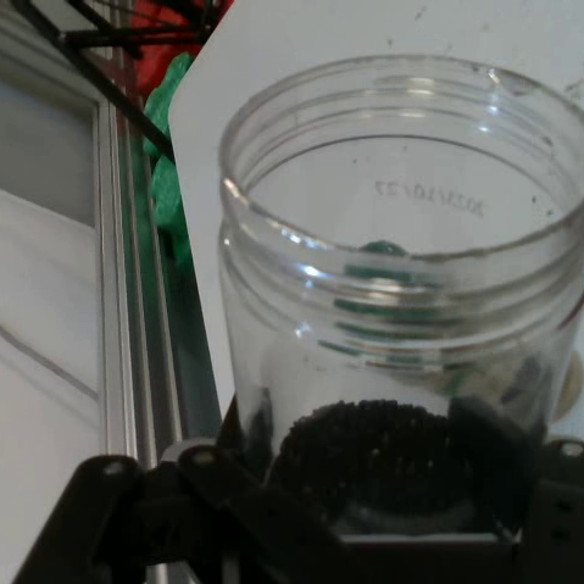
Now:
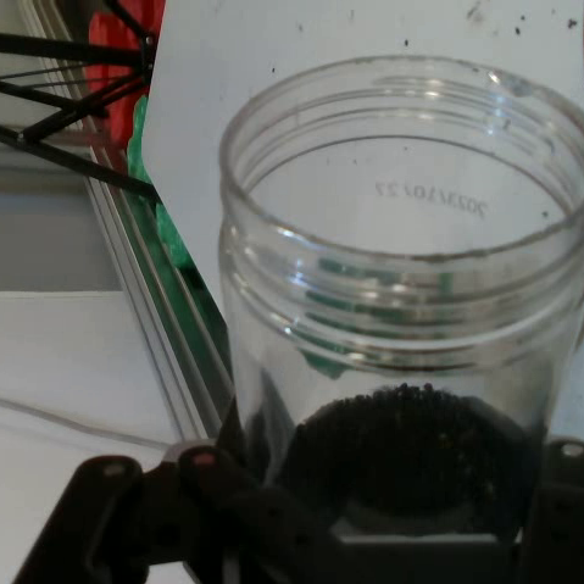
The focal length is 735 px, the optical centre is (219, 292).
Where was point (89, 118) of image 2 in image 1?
[120, 51]
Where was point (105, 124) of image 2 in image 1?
[134, 64]
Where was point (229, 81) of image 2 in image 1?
[293, 66]
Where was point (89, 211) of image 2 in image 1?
[86, 139]
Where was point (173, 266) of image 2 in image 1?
[153, 224]
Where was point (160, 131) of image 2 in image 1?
[198, 89]
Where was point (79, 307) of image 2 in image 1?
[46, 226]
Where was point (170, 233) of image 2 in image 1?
[162, 191]
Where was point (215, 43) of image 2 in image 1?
[292, 26]
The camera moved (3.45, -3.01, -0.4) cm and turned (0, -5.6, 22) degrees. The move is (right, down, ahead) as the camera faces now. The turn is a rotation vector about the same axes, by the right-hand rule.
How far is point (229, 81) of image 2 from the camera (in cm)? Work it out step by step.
Match in image 1: (293, 66)
Lens distortion: small
With the camera's turn undone = (293, 66) rotated by (0, 5.6, -22) degrees = (273, 39)
Parallax in x = 273 − 229 = 44 px
Pixels from centre = 273 − 219 = 54 px
Depth = (focal length × move right − pixels from centre × move ahead) ÷ parallax = (735 × 3.45 − 54 × (-0.4)) ÷ 44 = (2535.75 − (-21.6)) ÷ 44 = 2557.35 ÷ 44 = 58.1 cm
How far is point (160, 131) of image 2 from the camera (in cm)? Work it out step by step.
Match in image 1: (198, 89)
Lens distortion: small
With the camera's turn undone = (198, 89) rotated by (0, 5.6, -22) degrees = (194, 99)
Parallax in x = 194 − 160 = 34 px
Pixels from centre = 194 − 219 = -25 px
Depth = (focal length × move right − pixels from centre × move ahead) ÷ parallax = (735 × 3.45 − (-25) × (-0.4)) ÷ 34 = (2535.75 − 10) ÷ 34 = 2525.75 ÷ 34 = 74.3 cm
